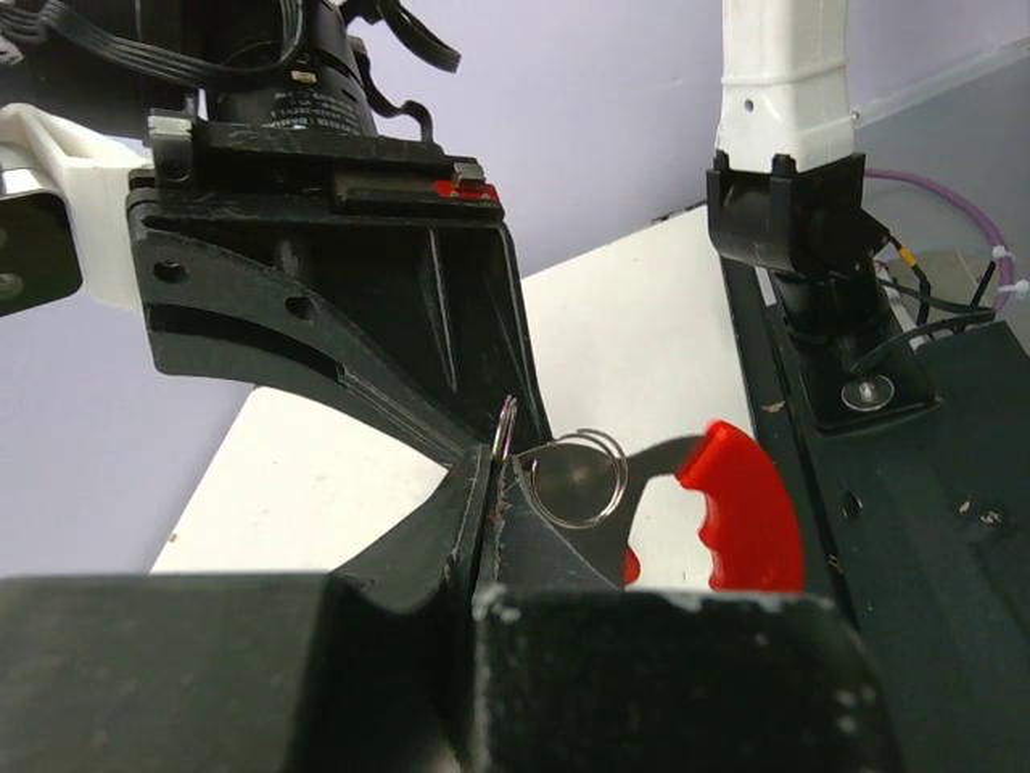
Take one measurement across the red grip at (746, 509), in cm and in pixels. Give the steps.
Real size ≈ 2.4 cm
Opposite edges: (704, 523), (789, 497)
Apparent size = √((789 − 704)² + (523 − 497)²) = 89 px
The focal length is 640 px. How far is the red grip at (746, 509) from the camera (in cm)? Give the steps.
Distance from the camera = focal length × real size ÷ apparent size = 640 × 2.4 ÷ 89 = 17.3 cm
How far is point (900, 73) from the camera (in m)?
0.60
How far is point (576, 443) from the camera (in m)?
0.15
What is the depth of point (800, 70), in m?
0.34
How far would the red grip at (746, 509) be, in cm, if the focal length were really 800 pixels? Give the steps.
Distance from the camera = focal length × real size ÷ apparent size = 800 × 2.4 ÷ 89 = 21.6 cm
